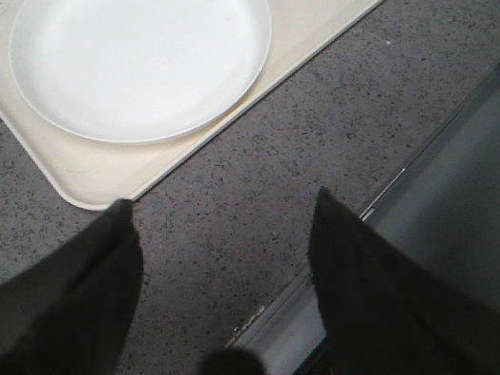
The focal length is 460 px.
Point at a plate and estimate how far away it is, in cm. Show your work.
Pixel: (140, 40)
Edge pixels: (9, 40), (269, 40)
Span in pixels = 269 − 9 = 260 px
True span ≈ 18.4 cm
Depth = focal length × true span / span in pixels = 460 × 18.4 / 260 = 32.6 cm
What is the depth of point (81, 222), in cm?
28.5
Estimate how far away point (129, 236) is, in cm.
10.6
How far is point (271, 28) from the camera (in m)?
0.332
